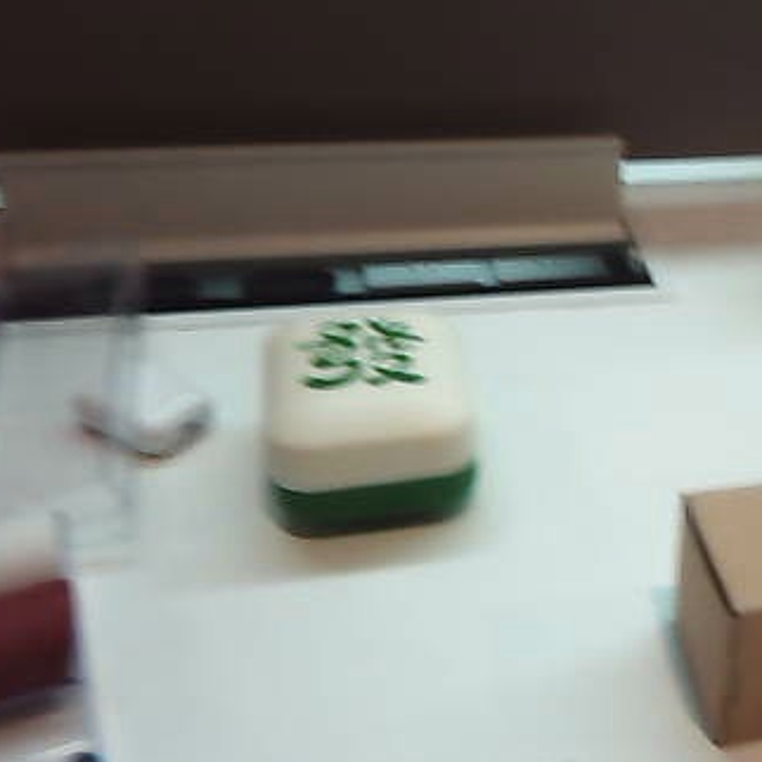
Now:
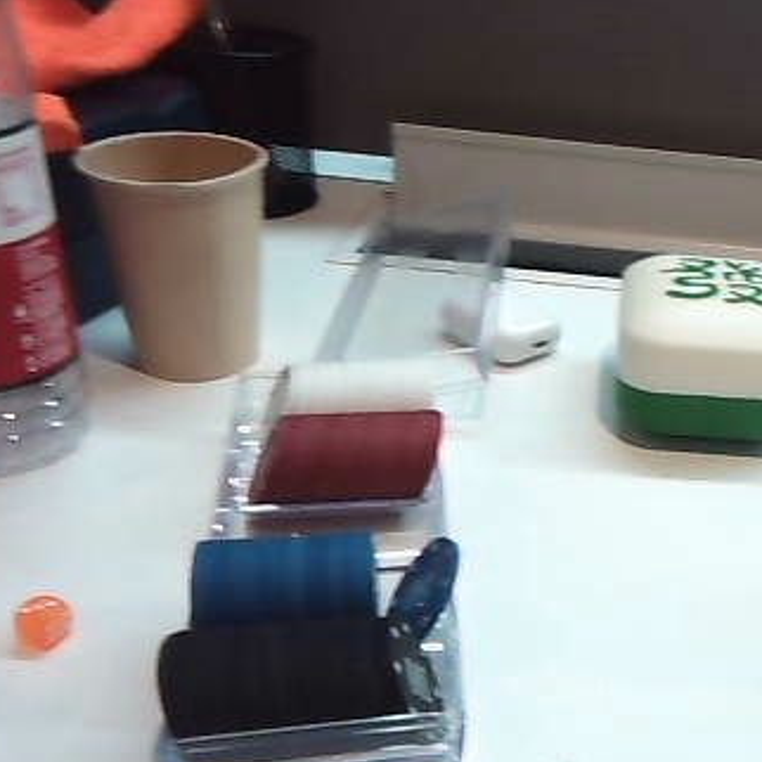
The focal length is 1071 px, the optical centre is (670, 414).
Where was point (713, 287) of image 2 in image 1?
[354, 365]
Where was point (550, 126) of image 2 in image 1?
[173, 128]
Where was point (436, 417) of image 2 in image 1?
[65, 588]
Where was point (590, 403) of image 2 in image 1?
[252, 491]
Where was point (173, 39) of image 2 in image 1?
out of view
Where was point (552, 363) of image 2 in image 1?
[209, 439]
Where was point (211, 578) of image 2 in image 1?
out of view
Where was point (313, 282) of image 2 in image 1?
out of view
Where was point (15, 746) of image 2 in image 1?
out of view
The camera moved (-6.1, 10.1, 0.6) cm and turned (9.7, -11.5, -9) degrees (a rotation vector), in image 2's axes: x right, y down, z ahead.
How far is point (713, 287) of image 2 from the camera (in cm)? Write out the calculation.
Match in image 1: (354, 365)
Lens distortion: small
Corrected for the turn = (354, 365) rotated by (-9.7, 11.5, 9) degrees = (573, 515)
Parallax in y = 515 - 287 = 228 px
Pixels from centre = 515 - 414 = 101 px
Depth = (focal length * move down - pixels from centre * move ahead) / parallax = (1071 * 10.1 - 101 * 0.6) / 228 = (10817.1 - 60.6) / 228 = 10756.5 / 228 = 47.2 cm
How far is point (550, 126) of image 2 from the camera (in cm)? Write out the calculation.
Match in image 1: (173, 128)
Lens distortion: small
Corrected for the turn = (173, 128) rotated by (-9.7, 11.5, 9) degrees = (458, 277)
Parallax in y = 277 - 126 = 151 px
Pixels from centre = 277 - 414 = -137 px
Depth = (focal length * move down - pixels from centre * move ahead) / parallax = (1071 * 10.1 - (-137) * 0.6) / 151 = (10817.1 - (-82.2)) / 151 = 10899.3 / 151 = 72.2 cm
